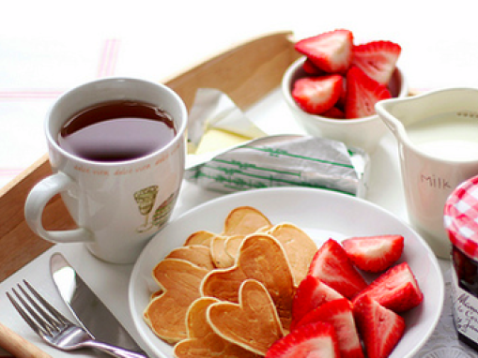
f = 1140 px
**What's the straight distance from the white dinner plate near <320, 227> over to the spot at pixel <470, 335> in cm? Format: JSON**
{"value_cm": 15.0}

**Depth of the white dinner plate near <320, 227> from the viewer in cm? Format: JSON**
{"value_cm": 79.6}

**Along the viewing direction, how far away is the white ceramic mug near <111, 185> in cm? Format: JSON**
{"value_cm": 72.5}

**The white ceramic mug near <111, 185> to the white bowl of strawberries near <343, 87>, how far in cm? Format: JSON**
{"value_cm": 20.8}

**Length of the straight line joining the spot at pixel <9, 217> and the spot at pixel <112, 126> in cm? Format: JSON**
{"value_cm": 9.4}

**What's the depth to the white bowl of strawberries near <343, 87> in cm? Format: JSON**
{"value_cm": 84.4}

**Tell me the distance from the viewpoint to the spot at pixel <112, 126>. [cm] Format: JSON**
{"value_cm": 76.3}

